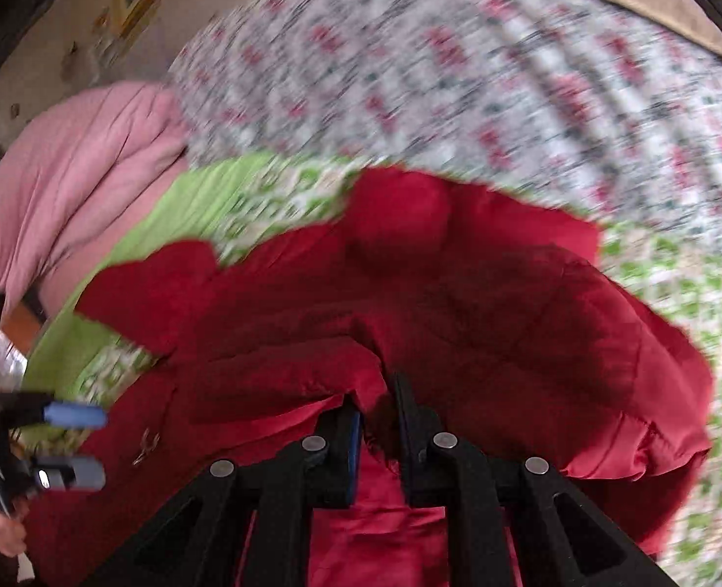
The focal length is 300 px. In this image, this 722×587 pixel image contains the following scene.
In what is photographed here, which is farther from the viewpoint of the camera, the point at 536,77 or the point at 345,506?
the point at 536,77

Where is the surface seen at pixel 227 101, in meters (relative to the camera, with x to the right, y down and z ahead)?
(-0.235, -0.335, 0.412)

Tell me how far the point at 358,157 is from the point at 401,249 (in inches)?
7.64

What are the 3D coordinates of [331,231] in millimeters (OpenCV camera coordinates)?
(-33, -70, 334)

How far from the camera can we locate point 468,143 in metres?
0.31

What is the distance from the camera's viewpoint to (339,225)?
1.101ft

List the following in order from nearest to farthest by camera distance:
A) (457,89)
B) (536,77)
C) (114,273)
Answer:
(536,77) → (457,89) → (114,273)

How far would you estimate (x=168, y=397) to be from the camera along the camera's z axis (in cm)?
23.2

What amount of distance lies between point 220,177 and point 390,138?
1.102 feet

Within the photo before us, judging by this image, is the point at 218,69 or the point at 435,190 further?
the point at 218,69

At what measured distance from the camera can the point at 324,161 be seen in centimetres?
41.6

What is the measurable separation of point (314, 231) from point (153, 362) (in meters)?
0.25

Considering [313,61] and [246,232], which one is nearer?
[313,61]

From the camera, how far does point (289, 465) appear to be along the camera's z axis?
0.06m

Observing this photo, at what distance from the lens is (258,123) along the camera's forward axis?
43.2 cm

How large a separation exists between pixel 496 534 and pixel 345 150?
17.63 inches

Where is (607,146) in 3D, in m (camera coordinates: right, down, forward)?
(0.260, -0.162, 0.213)

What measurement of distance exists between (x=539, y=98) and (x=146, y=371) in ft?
1.69

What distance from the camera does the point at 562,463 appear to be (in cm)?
7.4

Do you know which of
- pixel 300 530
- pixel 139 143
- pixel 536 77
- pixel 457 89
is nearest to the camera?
pixel 300 530

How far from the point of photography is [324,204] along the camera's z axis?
0.40 m

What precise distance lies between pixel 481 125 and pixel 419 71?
95 millimetres

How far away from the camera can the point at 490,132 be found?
286 mm
